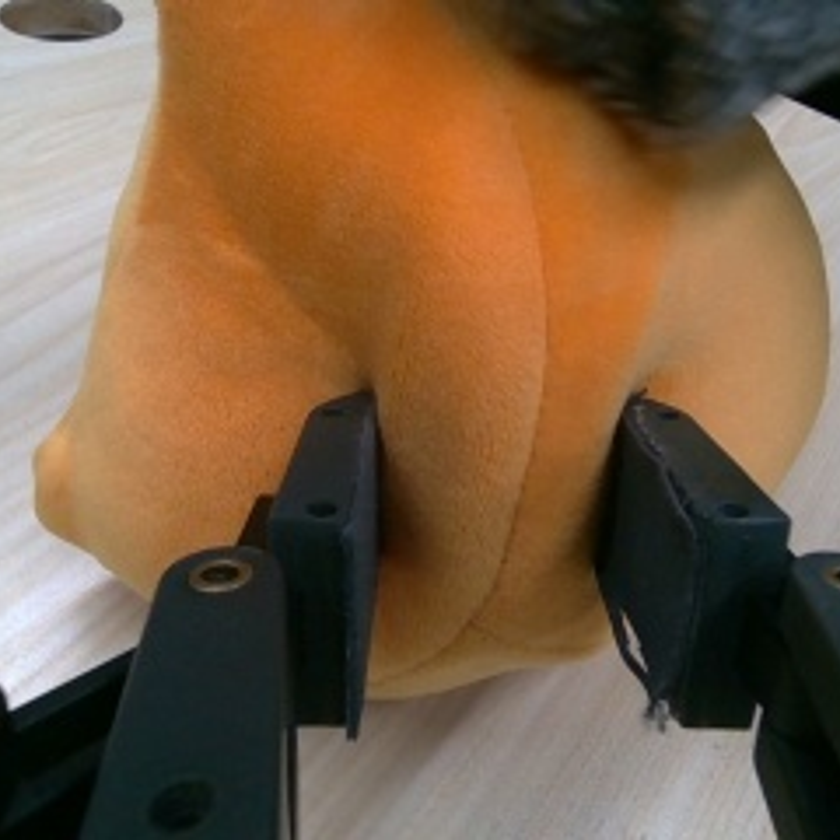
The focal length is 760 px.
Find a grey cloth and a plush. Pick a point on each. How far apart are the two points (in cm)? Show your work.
Grey cloth: pixel (670, 75), depth ≈ 8.2 cm
Plush: pixel (449, 218), depth ≈ 9.8 cm
Difference in the image plane ≈ 2.6 cm
Depth difference = 9.8 - 8.2 = 1.6 cm
Total distance = √(difference in the image plane² + depth difference²) = √(2.6² + 1.6²) = 3.1 cm
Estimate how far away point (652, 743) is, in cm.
15.4
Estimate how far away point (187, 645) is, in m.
0.061
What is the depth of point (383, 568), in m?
0.101
